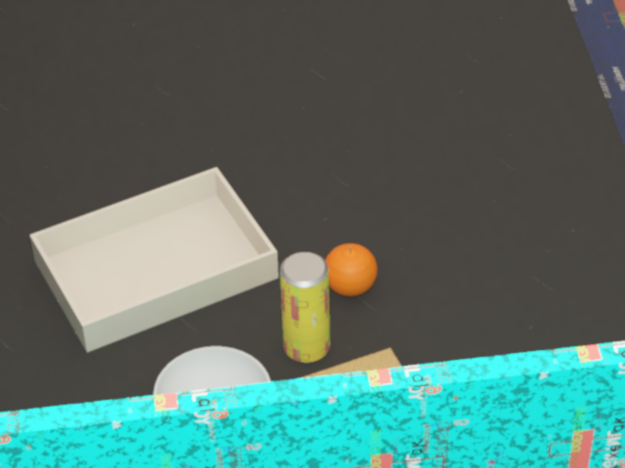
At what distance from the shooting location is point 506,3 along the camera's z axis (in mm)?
2430

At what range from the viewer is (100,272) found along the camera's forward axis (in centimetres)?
207.2

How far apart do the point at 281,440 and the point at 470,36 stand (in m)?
1.22

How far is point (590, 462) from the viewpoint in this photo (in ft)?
4.37

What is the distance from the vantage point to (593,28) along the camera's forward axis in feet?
11.20

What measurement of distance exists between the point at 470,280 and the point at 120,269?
41.9cm

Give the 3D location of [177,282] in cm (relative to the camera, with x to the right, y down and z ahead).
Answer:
(-16.1, 5.8, 205.8)

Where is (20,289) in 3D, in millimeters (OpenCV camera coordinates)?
(-348, 66, 2059)

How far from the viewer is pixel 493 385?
1249mm

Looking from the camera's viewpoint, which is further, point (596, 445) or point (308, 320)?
point (308, 320)

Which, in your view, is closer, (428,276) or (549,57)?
(428,276)

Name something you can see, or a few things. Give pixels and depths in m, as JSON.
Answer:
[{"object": "tray", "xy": [153, 257], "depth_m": 2.087}]

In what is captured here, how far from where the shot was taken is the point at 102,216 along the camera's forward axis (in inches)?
82.31

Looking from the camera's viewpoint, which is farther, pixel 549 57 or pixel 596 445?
pixel 549 57

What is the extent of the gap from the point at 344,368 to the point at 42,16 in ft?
2.63

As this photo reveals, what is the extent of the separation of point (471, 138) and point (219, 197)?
0.34 m

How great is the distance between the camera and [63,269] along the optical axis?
2076 mm

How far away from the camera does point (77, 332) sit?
2.00 meters
